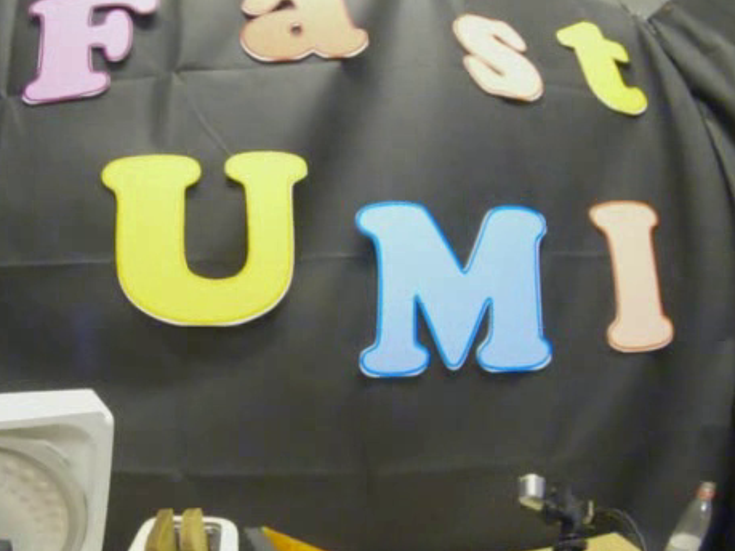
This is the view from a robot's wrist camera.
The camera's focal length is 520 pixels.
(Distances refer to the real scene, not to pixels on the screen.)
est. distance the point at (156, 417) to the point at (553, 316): 28.8 in
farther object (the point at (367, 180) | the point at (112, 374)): The point at (367, 180)
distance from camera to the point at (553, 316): 35.5 in
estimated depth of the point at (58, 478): 12.1 in
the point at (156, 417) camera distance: 29.8 in
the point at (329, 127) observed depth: 35.6 in
